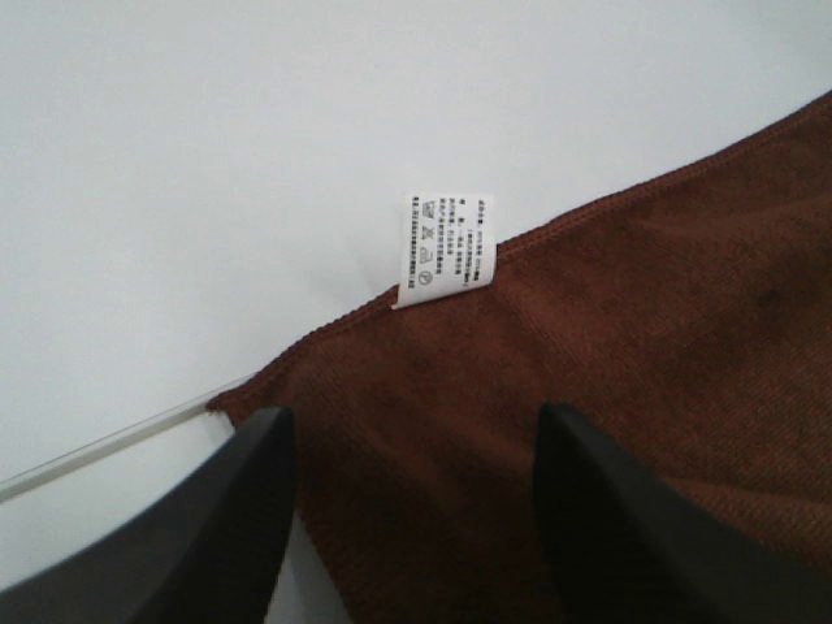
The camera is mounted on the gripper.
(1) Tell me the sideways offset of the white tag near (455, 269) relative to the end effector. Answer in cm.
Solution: Looks like 1.4cm right.
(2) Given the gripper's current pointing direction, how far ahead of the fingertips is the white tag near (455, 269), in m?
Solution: Roughly 0.087m ahead of the tips.
